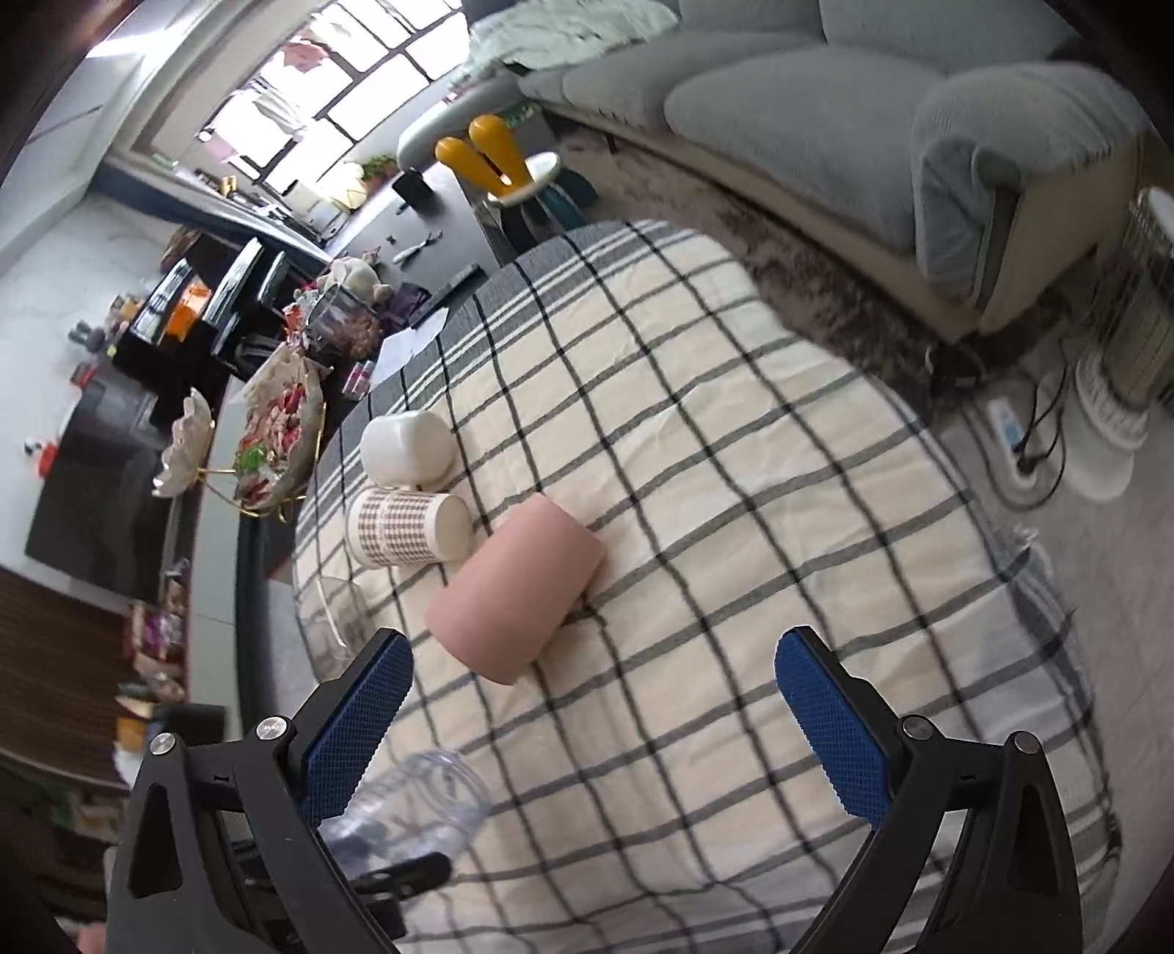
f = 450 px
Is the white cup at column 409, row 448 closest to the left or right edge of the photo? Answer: left
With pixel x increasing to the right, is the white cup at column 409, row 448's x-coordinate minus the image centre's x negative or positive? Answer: negative
